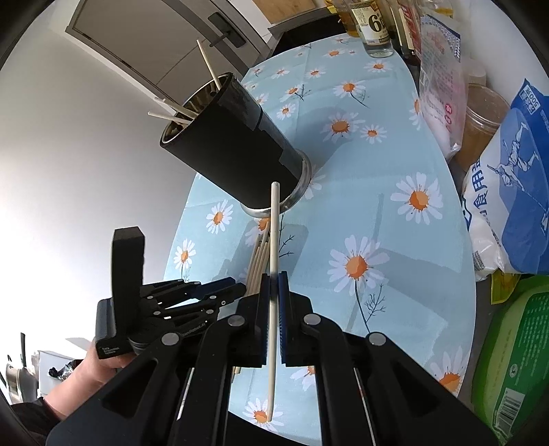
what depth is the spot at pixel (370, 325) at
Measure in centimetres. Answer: 16.5
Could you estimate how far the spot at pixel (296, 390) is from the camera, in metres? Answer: 0.173
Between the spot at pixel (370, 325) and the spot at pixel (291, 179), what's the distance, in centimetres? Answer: 18.6
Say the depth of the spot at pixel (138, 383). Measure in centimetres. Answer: 4.4
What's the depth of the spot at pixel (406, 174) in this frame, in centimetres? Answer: 19.6
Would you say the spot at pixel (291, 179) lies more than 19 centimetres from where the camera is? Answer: Yes.
